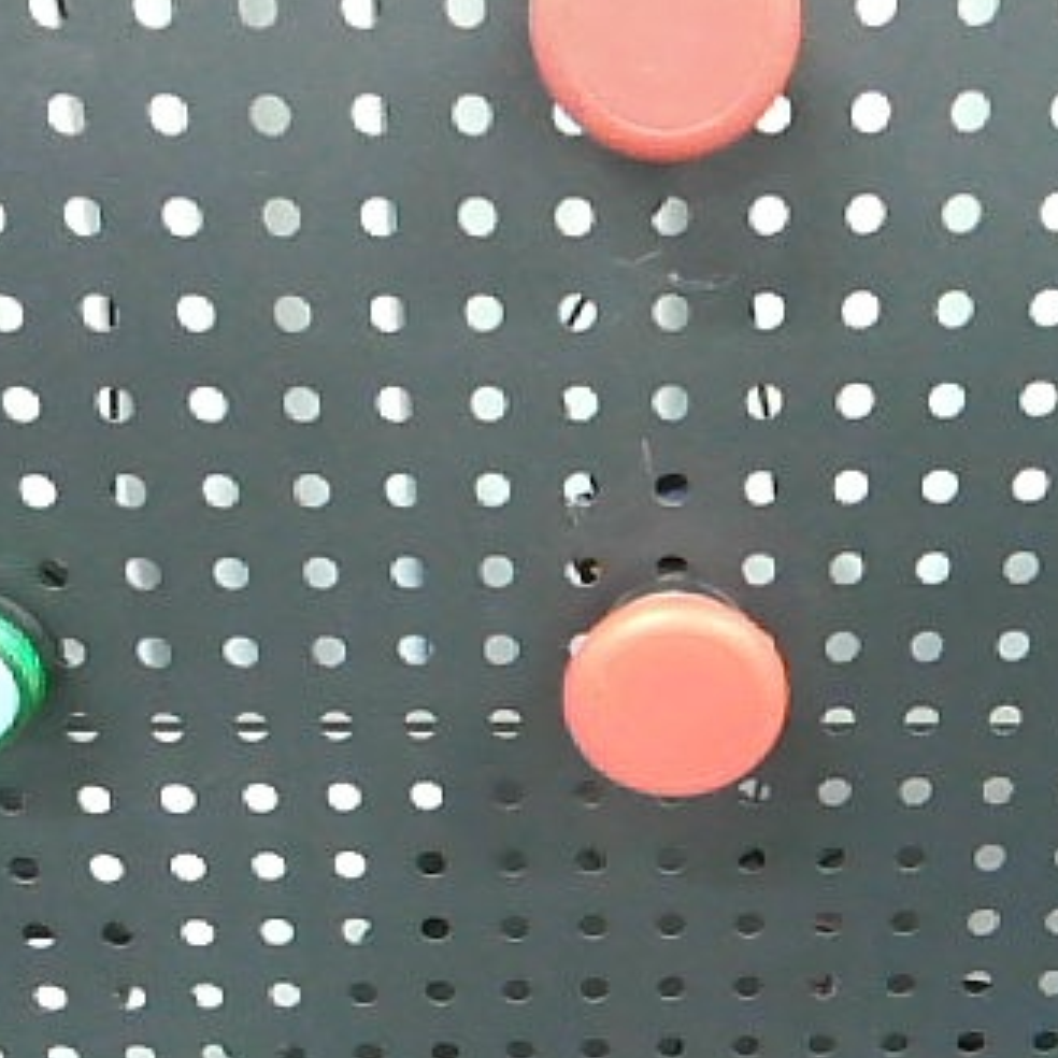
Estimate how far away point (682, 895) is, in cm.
31.8
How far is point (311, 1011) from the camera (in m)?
0.328
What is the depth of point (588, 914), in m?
0.319
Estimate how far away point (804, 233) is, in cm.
26.0
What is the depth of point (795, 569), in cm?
28.6
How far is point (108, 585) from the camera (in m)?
0.285
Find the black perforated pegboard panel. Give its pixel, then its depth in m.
(337, 727), 0.299 m
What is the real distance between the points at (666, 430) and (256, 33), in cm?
9.0
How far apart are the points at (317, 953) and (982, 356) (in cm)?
17.4
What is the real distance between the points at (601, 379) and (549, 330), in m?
0.012
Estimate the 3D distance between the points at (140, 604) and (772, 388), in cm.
12.0
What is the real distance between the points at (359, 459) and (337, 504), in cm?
1.0
